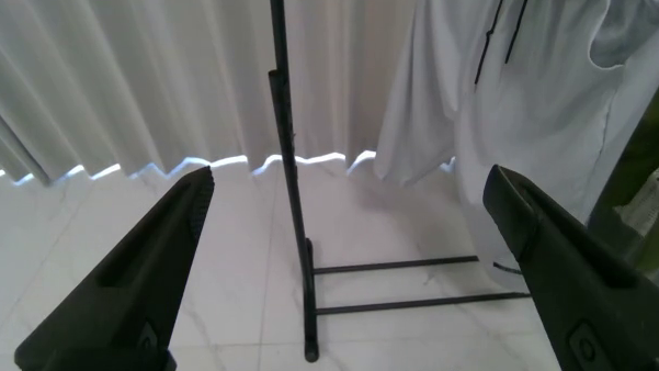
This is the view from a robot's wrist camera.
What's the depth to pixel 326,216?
The depth is 54.4 inches.
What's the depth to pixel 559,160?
The depth is 24.6 inches.
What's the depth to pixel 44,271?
The depth is 48.3 inches.
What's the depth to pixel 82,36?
The depth is 45.9 inches.
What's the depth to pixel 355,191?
The depth is 58.3 inches.
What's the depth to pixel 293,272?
The depth is 47.3 inches.
